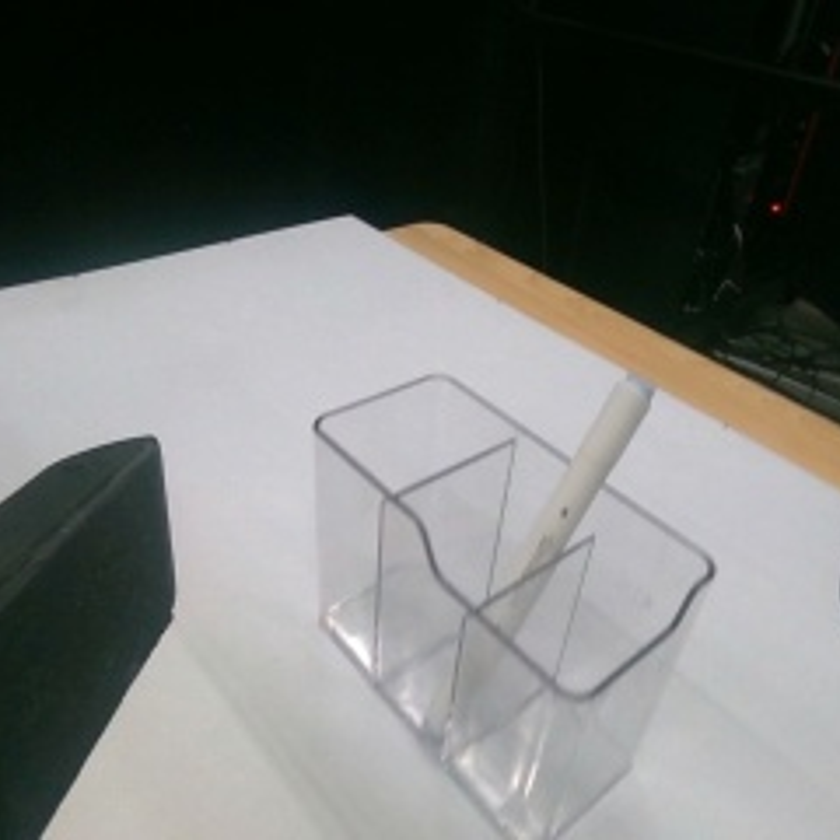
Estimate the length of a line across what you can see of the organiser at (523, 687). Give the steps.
Physical size: about 11.0 cm
Edges: (394, 708), (565, 461)
Size in the image = sqrt((565 - 394)^2 + (708 - 461)^2) = 300 px
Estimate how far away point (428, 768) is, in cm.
27.0
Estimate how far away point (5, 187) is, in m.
0.807
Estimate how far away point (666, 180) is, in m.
1.683
